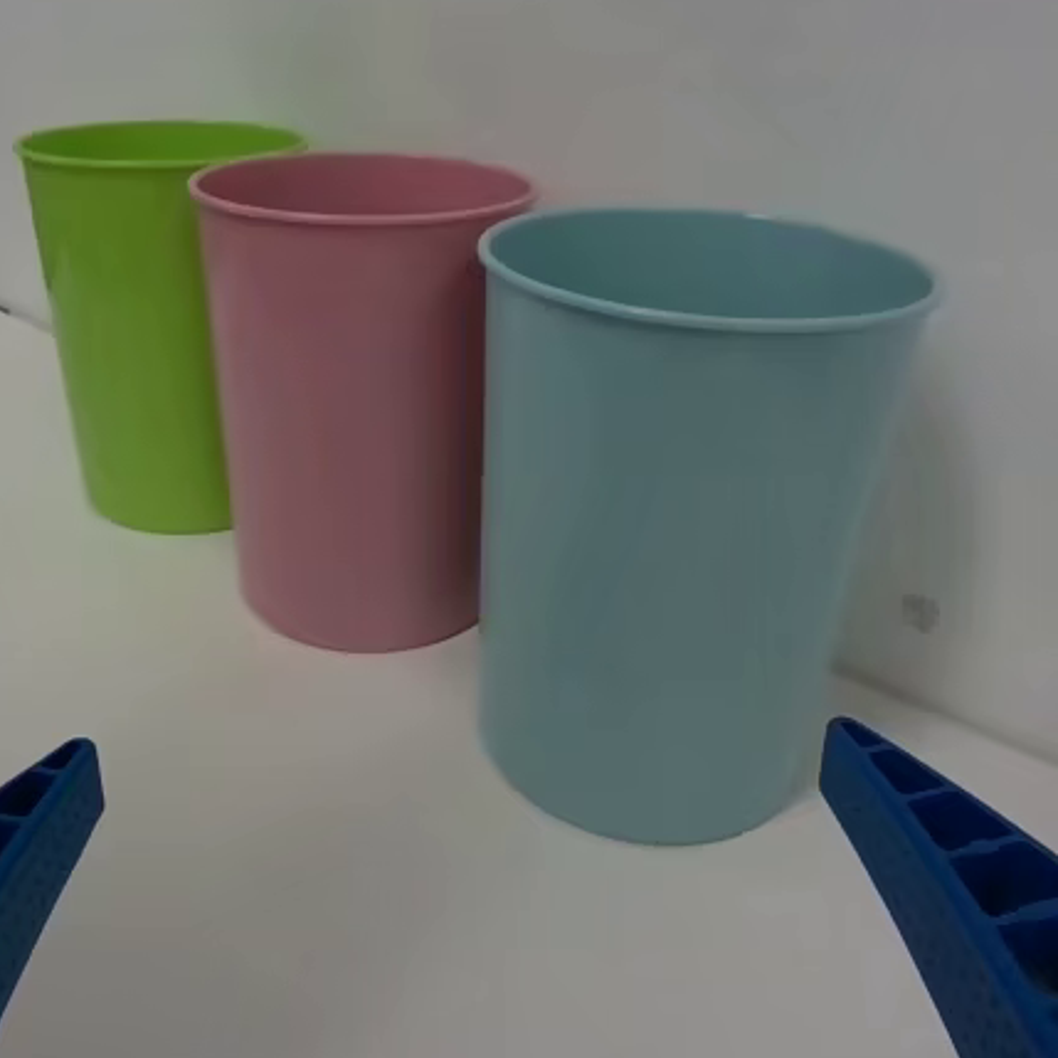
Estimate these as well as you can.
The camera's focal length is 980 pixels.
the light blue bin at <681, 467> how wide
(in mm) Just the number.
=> 138
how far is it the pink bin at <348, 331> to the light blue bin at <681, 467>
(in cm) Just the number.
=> 16.7
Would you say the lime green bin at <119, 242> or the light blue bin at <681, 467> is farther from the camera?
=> lime green bin
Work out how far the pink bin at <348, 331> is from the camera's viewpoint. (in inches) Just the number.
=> 16.3
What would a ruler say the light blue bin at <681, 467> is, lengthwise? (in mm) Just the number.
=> 262
